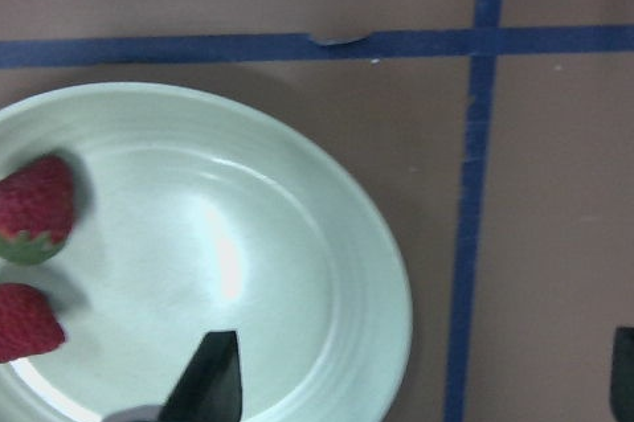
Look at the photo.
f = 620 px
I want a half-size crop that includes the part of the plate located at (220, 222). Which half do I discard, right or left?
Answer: Right
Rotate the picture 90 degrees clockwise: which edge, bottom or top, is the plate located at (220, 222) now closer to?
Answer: Top
